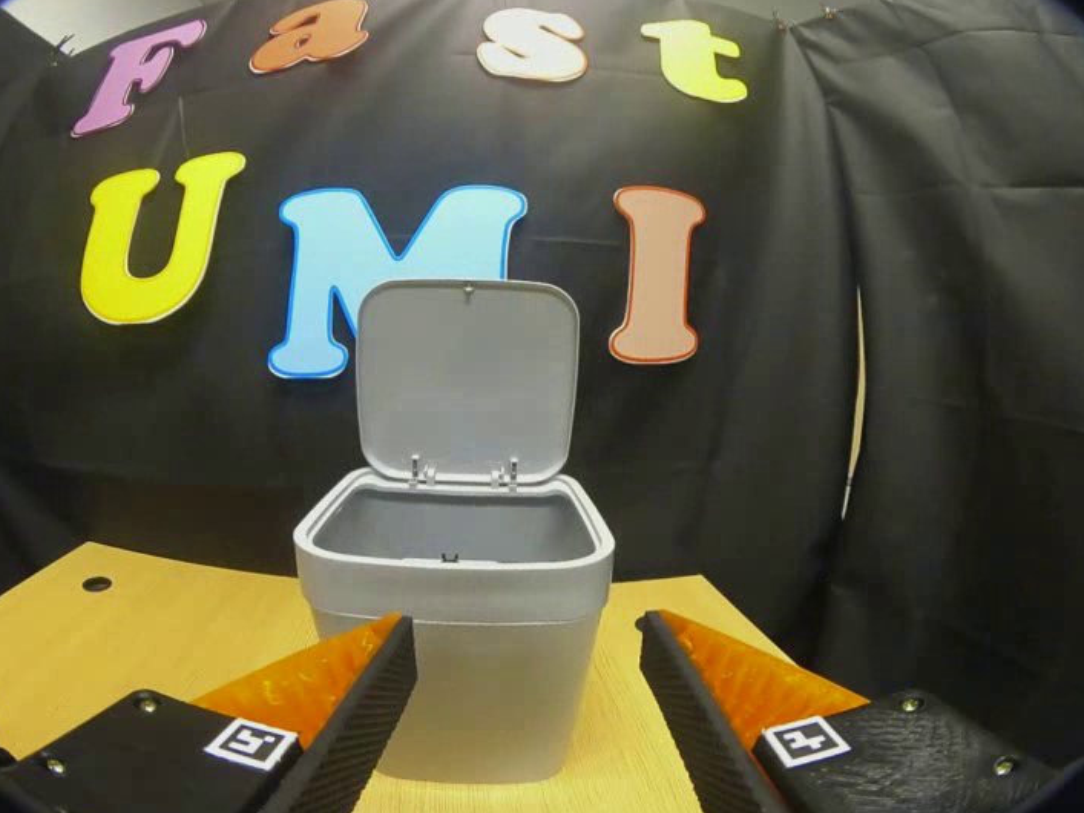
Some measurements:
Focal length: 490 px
Width-wise, the lid at x=466, y=376 comes in at 18.8 centimetres.
The estimated depth of the lid at x=466, y=376 from the camera is 40.2 centimetres.
